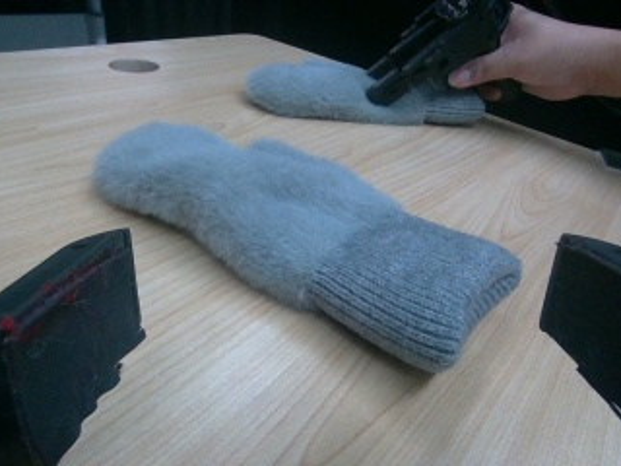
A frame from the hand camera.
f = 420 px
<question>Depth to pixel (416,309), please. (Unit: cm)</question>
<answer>Along the camera's viewing axis, pixel (416,309) is 15.2 centimetres out.</answer>
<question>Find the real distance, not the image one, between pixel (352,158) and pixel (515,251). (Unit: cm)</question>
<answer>Taking depth into account, pixel (352,158) and pixel (515,251) are 13.3 centimetres apart.</answer>
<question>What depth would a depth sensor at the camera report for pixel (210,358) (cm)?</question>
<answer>The photo places pixel (210,358) at a depth of 15.8 centimetres.</answer>
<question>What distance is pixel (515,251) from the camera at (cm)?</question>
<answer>Measured from the camera, pixel (515,251) is 24.7 centimetres away.</answer>
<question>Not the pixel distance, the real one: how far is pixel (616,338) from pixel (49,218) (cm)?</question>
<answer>The straight-line distance between pixel (616,338) and pixel (49,218) is 23.5 centimetres.</answer>
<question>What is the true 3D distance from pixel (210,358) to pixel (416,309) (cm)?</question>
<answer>Measured in 3D, the distance from pixel (210,358) to pixel (416,309) is 7.9 centimetres.</answer>
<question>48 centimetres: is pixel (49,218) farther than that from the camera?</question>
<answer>no</answer>
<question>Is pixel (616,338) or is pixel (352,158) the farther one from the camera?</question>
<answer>From the camera's viewpoint, the farther of pixel (616,338) and pixel (352,158) is pixel (352,158).</answer>
